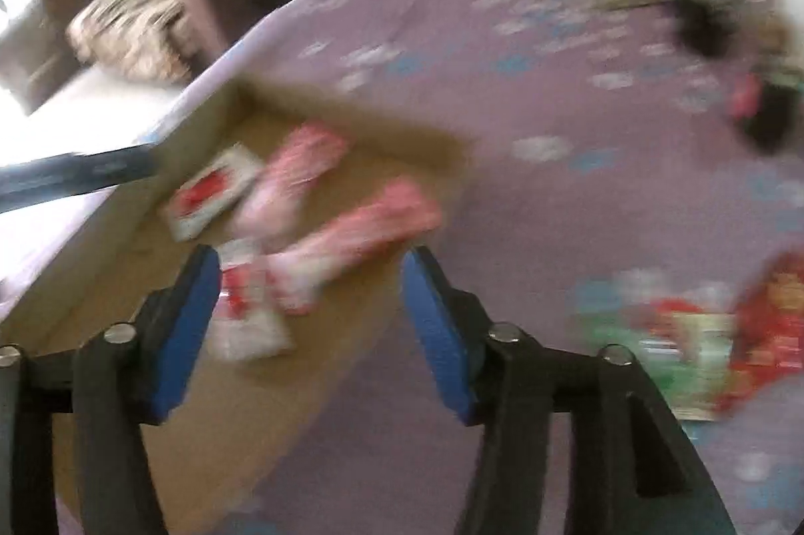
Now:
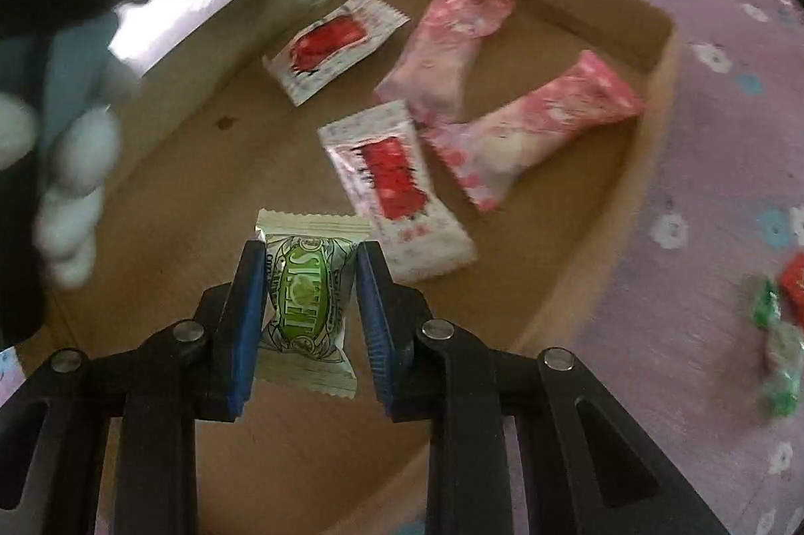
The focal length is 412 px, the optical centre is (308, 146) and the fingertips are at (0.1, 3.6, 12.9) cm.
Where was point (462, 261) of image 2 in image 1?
[283, 348]
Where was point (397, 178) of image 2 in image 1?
[242, 293]
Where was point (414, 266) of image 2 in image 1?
[248, 351]
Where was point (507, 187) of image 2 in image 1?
[315, 296]
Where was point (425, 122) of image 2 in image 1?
[266, 251]
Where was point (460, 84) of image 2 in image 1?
[292, 220]
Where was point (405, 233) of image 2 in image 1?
[244, 329]
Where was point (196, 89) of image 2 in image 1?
[118, 235]
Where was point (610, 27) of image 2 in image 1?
[422, 153]
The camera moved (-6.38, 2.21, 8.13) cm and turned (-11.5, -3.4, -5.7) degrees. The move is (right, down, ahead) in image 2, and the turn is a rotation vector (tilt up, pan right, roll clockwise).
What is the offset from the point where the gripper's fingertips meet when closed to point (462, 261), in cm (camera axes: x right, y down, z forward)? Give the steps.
In image 1: (283, 348)
Lens distortion: too large to triangulate
Estimated depth ~ 13.3 cm
Right of the camera ~ 5.4 cm
Down from the camera ~ 4.0 cm
Offset = (right, down, depth) - fingertips = (5.4, 4.0, 13.3) - (0.1, 3.6, 12.9) = (5.3, 0.4, 0.4) cm
Between the fingers? no
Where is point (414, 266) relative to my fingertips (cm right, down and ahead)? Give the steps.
In image 1: (248, 351)
Lens distortion: too large to triangulate
Estimated depth ~ 13.4 cm
Right of the camera ~ 3.6 cm
Down from the camera ~ 4.1 cm
Offset = (right, down, depth) - fingertips = (3.6, 4.1, 13.4) - (0.1, 3.6, 12.9) = (3.5, 0.5, 0.5) cm
Between the fingers? maybe
